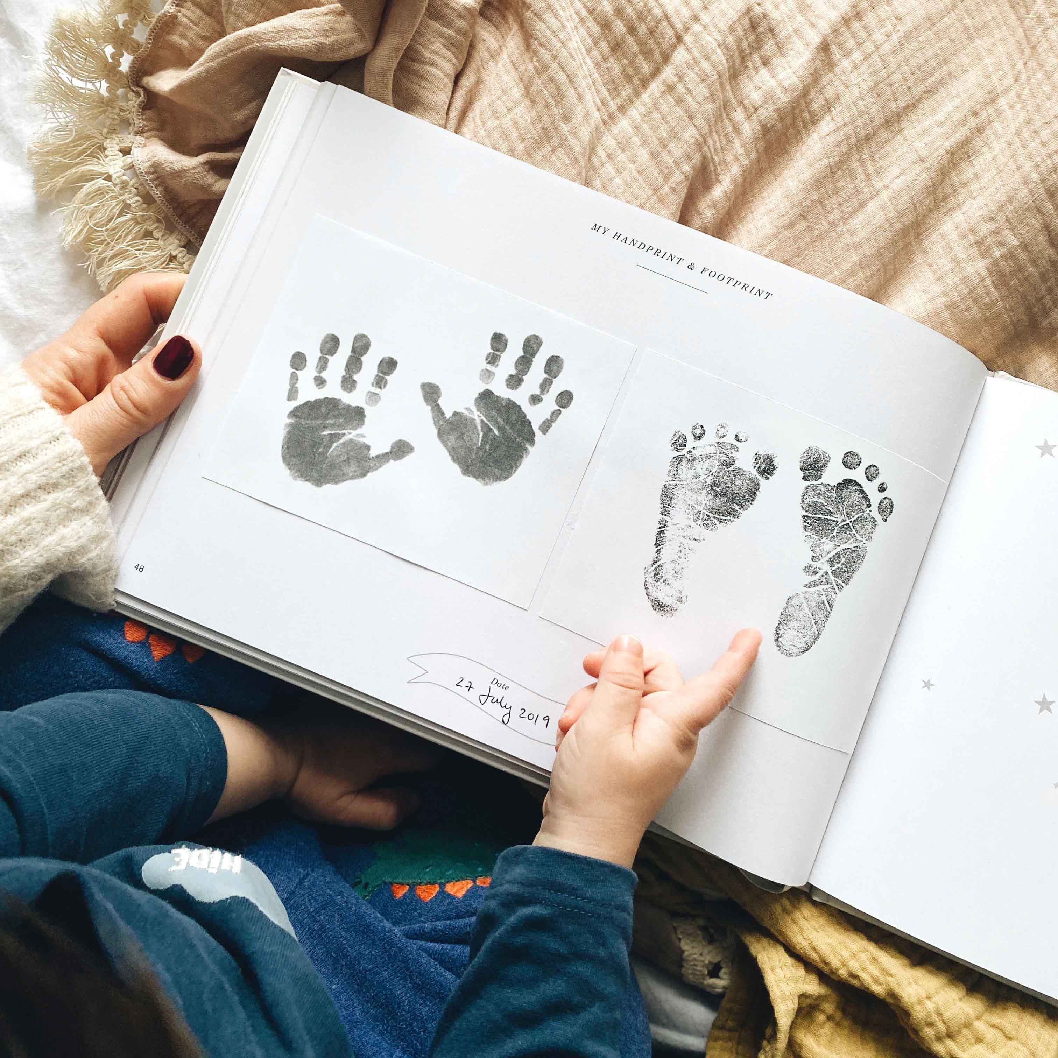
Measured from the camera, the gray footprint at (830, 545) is 0.453 m away.
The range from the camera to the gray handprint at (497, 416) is 0.456 m.
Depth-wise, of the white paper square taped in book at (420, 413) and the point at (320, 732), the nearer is the white paper square taped in book at (420, 413).
